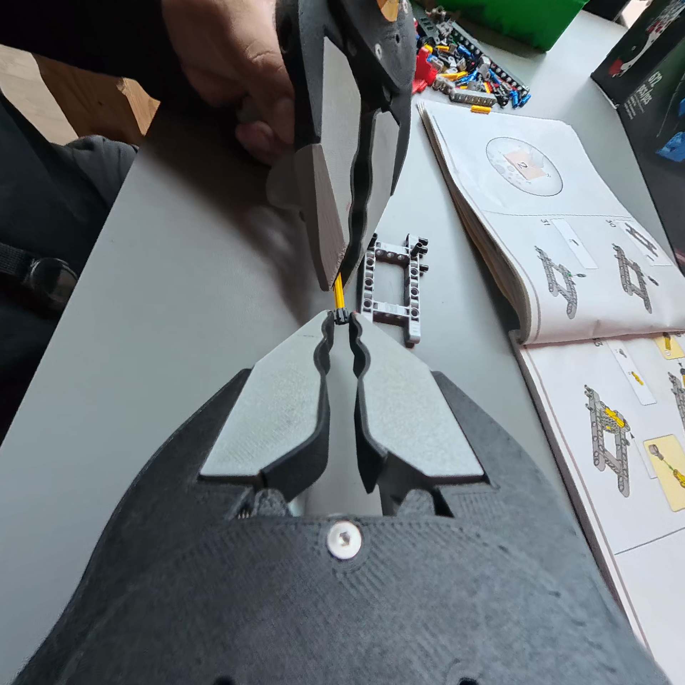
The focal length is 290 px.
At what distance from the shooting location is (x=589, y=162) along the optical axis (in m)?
0.31

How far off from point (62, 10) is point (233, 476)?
11.26 inches

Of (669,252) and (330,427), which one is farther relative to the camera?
(669,252)

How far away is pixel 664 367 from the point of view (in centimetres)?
22.1

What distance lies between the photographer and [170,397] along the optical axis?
0.475 ft

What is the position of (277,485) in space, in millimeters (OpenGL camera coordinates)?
(-15, -33, -65)

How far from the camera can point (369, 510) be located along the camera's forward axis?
0.15m

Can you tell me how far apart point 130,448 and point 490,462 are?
15.0 centimetres

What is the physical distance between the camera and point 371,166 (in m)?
0.15

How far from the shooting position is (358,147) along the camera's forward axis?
14.0cm

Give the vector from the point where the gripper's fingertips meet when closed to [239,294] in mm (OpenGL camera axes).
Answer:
(-62, 15, -20)

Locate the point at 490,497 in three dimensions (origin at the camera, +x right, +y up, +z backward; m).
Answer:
(0.031, -0.033, -0.060)

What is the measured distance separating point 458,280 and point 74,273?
25.0 centimetres

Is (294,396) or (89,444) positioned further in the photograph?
(89,444)

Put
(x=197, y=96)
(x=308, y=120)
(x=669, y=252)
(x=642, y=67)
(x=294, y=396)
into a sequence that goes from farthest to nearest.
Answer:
(x=642, y=67)
(x=669, y=252)
(x=197, y=96)
(x=308, y=120)
(x=294, y=396)

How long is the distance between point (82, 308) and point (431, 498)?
186 millimetres

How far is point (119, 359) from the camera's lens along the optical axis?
0.15 metres

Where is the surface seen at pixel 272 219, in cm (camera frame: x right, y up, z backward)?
(-4.9, 8.4, -19.8)

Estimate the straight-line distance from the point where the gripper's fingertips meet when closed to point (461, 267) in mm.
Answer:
122

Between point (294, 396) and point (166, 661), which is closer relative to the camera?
point (166, 661)

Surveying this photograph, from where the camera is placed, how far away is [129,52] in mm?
179

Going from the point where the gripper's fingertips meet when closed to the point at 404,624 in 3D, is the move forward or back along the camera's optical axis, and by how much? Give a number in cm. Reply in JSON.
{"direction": "back", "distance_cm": 11.2}

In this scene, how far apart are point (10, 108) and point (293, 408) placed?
0.981 ft

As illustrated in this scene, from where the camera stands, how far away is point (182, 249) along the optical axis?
175mm

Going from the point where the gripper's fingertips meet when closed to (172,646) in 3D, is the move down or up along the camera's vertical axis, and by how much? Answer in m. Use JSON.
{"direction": "down", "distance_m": 0.055}

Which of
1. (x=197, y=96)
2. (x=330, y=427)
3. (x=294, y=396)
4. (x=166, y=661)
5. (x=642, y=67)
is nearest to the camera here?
(x=166, y=661)

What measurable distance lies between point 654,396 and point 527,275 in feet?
0.43
